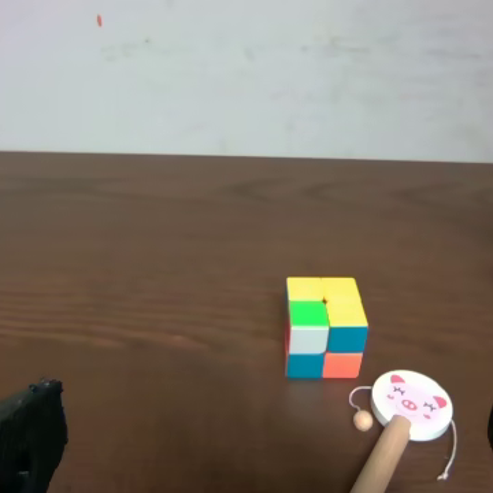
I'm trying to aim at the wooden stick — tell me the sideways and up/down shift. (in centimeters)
right by 6.1; down by 14.2
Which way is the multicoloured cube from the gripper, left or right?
right
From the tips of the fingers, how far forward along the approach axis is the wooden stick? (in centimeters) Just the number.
9.7
